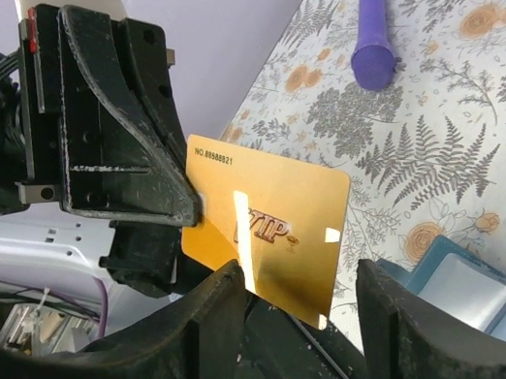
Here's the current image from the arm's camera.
To be in line with the gold card near (273, 193), the fingertips should slide 0.9cm left.
Only counting the approach direction, the gold card near (273, 193) is forward of the fingertip plane by 1.9cm.
